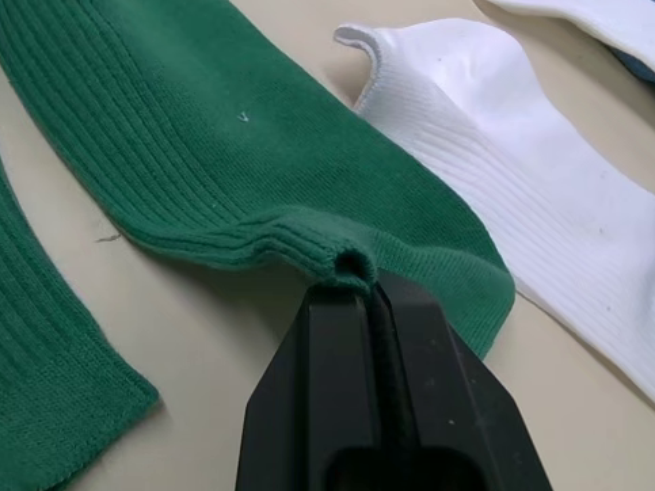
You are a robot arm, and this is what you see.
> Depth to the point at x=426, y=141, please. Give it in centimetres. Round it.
Its depth is about 17 centimetres.
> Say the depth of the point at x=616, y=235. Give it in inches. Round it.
Somewhere near 7 inches.
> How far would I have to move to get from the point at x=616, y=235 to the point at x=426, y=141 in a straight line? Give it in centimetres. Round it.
roughly 7 centimetres
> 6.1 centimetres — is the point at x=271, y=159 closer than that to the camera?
No
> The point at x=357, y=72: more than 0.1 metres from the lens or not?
Yes
